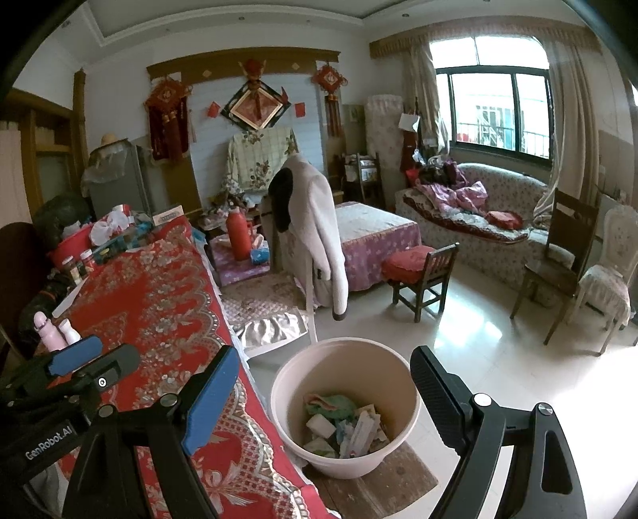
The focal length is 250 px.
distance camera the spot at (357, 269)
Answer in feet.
5.6
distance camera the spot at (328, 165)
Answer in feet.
10.6
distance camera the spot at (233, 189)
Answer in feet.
8.3
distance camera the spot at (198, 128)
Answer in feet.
7.1
